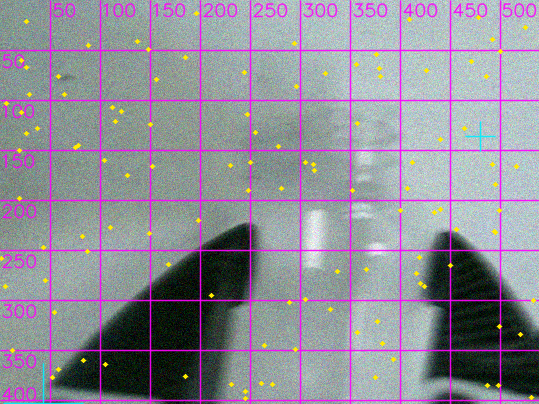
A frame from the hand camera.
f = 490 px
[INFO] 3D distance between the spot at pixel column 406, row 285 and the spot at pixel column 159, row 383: 82 millimeters.
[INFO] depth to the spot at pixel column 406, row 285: 144 millimeters.
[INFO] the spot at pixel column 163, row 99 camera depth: 123 millimeters.
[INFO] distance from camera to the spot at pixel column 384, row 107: 130 millimeters.
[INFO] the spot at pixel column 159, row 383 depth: 87 millimeters.
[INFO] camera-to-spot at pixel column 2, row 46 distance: 116 millimeters.
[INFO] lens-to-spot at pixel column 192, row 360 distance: 92 millimeters.
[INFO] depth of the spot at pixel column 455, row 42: 128 millimeters.
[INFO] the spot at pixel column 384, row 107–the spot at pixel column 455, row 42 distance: 25 millimeters.
